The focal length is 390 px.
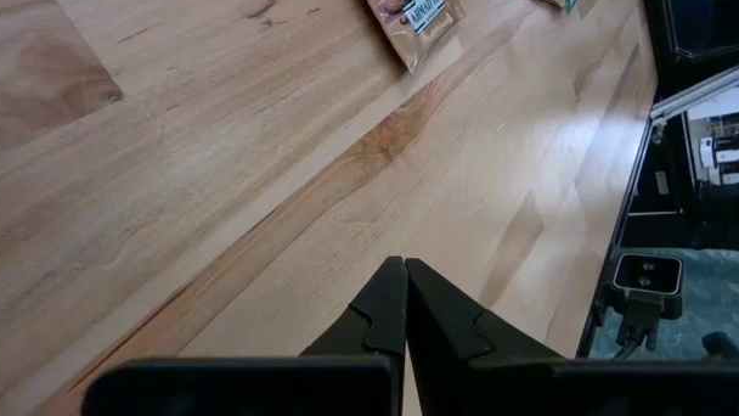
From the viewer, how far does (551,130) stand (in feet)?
0.896

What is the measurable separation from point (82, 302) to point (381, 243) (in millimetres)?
93

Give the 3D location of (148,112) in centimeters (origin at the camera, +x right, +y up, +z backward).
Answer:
(-5.4, 2.3, -9.6)

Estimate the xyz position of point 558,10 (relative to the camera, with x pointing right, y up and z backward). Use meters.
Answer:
(0.143, 0.149, -0.295)

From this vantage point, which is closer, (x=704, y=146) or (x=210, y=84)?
(x=210, y=84)

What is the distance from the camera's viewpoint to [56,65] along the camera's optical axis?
0.277 ft

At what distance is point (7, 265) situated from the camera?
3.05 inches

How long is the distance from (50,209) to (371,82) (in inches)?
4.25

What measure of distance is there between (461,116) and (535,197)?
3.55 inches

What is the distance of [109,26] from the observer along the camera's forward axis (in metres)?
0.092

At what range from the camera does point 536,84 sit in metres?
0.259

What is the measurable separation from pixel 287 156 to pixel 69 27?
5.9cm

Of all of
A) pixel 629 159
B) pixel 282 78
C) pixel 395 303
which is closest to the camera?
pixel 395 303

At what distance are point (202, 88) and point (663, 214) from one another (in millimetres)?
813

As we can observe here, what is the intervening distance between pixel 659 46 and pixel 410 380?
64.4cm

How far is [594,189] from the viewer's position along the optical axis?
33.3 centimetres

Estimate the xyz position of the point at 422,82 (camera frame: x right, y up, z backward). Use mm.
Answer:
(23, 55, -173)

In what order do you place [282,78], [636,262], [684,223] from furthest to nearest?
[684,223] > [636,262] > [282,78]

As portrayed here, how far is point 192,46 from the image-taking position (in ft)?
0.343

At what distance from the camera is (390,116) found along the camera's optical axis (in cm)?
15.7

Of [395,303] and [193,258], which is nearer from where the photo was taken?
[395,303]

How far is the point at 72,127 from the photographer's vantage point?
0.086 meters

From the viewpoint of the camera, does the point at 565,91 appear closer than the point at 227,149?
No
